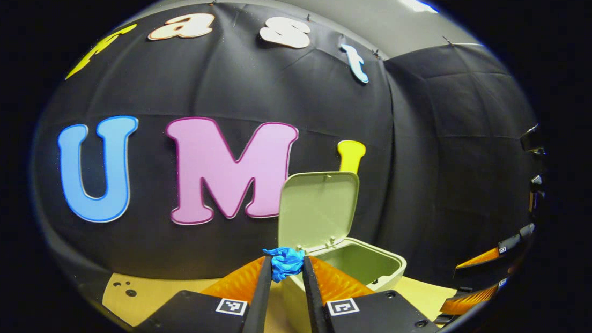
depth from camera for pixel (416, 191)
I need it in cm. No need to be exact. approx. 75 centimeters
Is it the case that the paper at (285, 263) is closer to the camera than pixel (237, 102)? yes
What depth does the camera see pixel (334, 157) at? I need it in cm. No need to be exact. approx. 59 centimeters
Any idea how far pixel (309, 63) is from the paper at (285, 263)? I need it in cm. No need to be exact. approx. 67 centimeters
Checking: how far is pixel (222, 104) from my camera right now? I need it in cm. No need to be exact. approx. 39 centimeters
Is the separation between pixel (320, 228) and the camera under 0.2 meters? no
